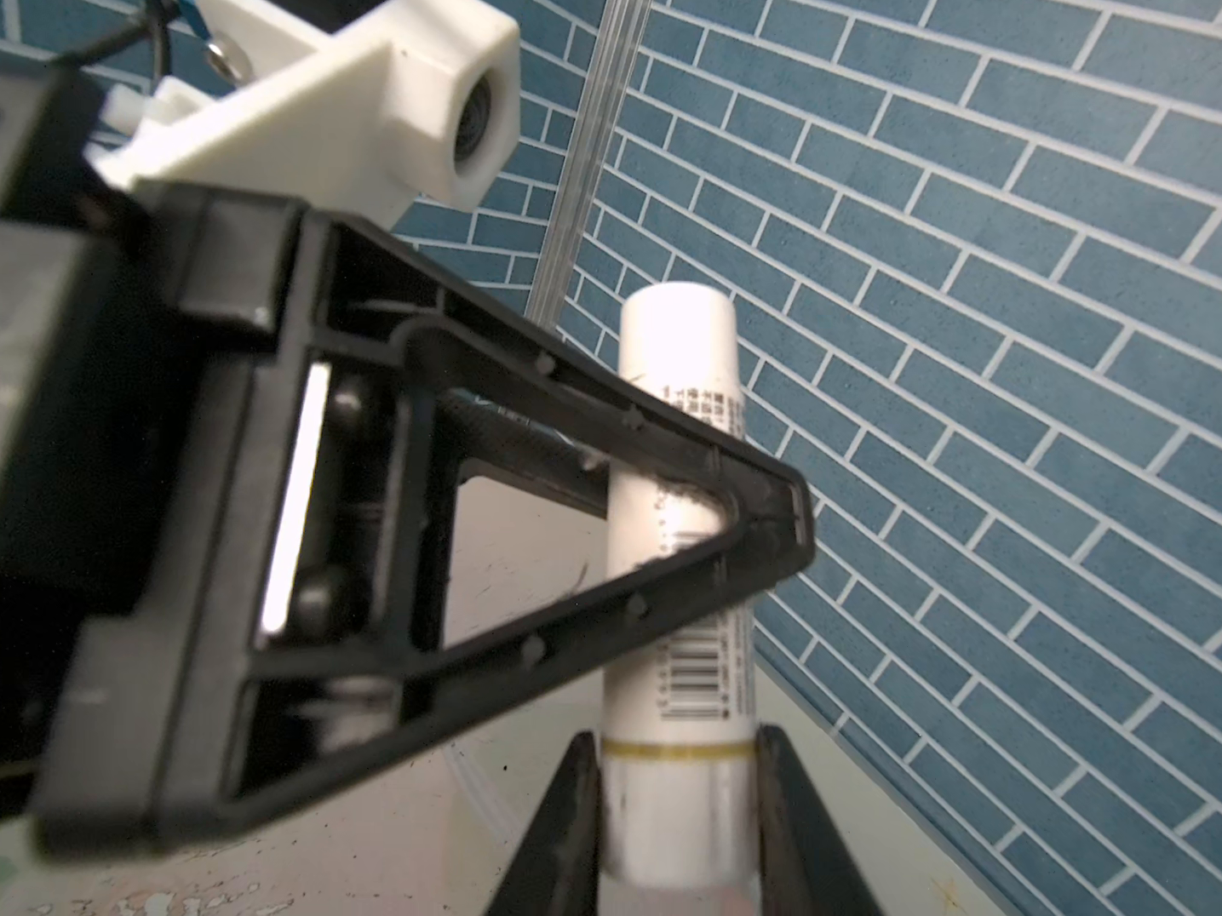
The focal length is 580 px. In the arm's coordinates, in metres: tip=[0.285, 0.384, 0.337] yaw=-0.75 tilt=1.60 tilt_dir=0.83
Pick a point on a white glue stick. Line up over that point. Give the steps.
White glue stick: at (681, 712)
Spot straight below the gripper: (663, 759)
Error right in the image ≈ -0.004 m
Error up in the image ≈ -0.005 m, after correcting for the viewing angle (in raw pixels, the point is above the landing spot)
Image right, in the arm's axes = (cos(yaw), sin(yaw)) = (cos(-0.75), sin(-0.75)) = (0.732, -0.682)
Image up, in the arm's axes = (-sin(yaw), cos(yaw)) = (0.682, 0.732)
Move = error right × image right + error up × image up = -0.004 × (0.732, -0.682) + (-0.005) × (0.682, 0.732) = (-0.006, -0.001) m
New position = tip + move = (0.285, 0.384) + (-0.006, -0.001) = (0.279, 0.383) m
Length of the move = √((-0.006)² + (-0.001)²) = 0.006 m
Already lined up (within 0.02 m)? 0.006 < 0.02, so yes
